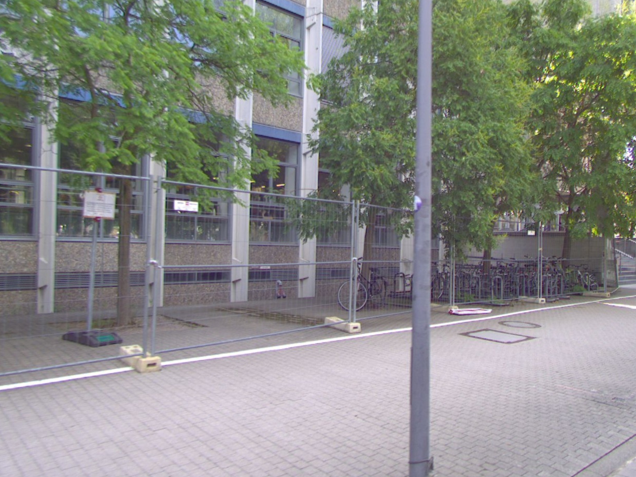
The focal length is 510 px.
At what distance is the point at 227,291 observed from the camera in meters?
15.9

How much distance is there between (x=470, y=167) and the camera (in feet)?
28.8

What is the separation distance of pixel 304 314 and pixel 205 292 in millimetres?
6421

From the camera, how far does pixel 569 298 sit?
45.9ft

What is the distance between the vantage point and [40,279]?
1238 centimetres

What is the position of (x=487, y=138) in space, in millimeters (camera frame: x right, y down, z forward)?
(3120, -1755, 9432)

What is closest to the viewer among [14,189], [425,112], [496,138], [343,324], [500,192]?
[425,112]

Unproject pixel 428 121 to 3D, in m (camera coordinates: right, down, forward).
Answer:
(0.62, -0.62, 2.87)

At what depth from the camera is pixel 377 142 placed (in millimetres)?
8744

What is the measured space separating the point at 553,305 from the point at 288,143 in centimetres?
1019

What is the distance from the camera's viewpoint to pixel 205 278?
17.4 m

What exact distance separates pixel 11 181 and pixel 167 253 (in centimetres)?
418

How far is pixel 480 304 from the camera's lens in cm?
1207

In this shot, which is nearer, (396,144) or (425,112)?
(425,112)

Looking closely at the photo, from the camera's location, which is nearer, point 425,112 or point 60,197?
point 425,112

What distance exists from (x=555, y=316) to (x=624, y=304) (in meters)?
3.74

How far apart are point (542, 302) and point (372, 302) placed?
442cm

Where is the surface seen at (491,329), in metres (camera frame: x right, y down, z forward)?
(2.96, 1.49, 8.70)

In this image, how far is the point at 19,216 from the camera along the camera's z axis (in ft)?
40.5

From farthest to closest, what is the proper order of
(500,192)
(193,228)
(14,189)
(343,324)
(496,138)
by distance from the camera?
(193,228) > (14,189) > (500,192) > (496,138) > (343,324)

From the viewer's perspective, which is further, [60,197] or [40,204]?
[60,197]

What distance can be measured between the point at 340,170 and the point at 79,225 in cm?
784

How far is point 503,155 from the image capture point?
9.54 meters
